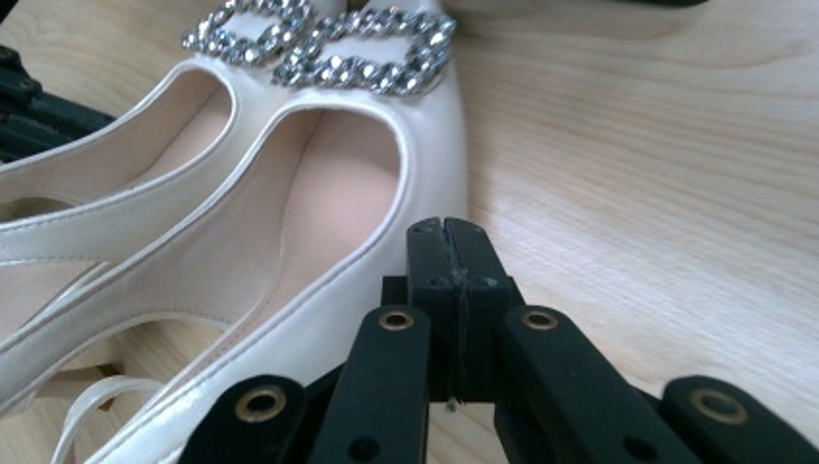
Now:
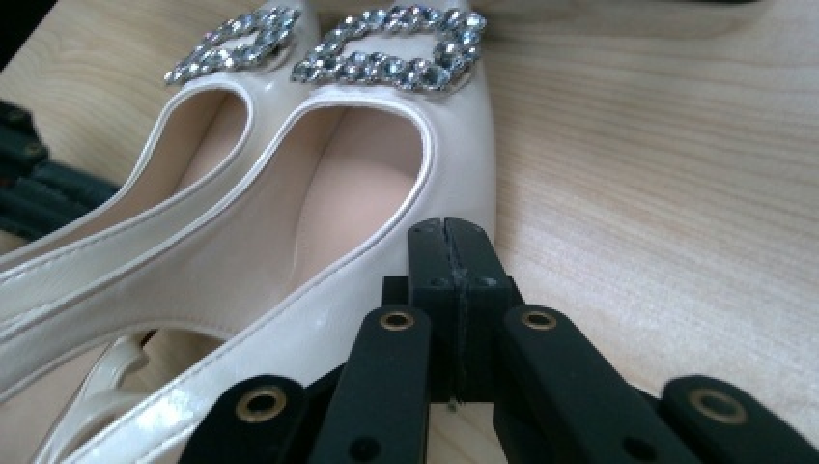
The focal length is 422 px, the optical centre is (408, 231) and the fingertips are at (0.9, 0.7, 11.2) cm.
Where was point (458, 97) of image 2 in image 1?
[430, 98]
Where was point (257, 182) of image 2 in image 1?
[242, 180]
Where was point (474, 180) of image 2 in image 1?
[449, 176]
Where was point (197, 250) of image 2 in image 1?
[189, 245]
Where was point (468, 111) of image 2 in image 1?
[440, 111]
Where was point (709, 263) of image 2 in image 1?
[640, 245]
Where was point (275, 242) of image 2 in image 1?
[262, 236]
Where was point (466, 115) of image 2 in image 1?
[438, 115]
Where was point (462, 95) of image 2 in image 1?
[434, 96]
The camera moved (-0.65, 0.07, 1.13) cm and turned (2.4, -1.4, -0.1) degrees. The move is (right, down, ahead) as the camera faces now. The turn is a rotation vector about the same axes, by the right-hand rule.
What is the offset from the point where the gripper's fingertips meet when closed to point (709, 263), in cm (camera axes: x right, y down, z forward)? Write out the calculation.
Match in image 1: (640, 245)
Lens distortion: small
Corrected for the turn = (640, 245) rotated by (-2.4, 1.4, 0.1) degrees = (654, 263)
Parallax in x = 654 - 709 = -55 px
Pixels from centre = 654 - 408 = 246 px
Depth = (focal length * move right - pixels from centre * move ahead) / parallax = (422 * (-0.65) - 246 * 1.13) / (-55) = (-274.3 - 277.98) / (-55) = -552.28 / (-55) = 10.0 cm
Right of the camera = (x - centre x) * depth / focal length = (709 - 408) * 10.0 / 422 = 7.1 cm
Down from the camera = (y - centre y) * depth / focal length = (263 - 231) * 10.0 / 422 = 0.8 cm
Offset = (right, down, depth) - fingertips = (7.1, 0.8, 10.0) - (0.9, 0.7, 11.2) = (6.2, 0.1, -1.2) cm
Between the fingers? no
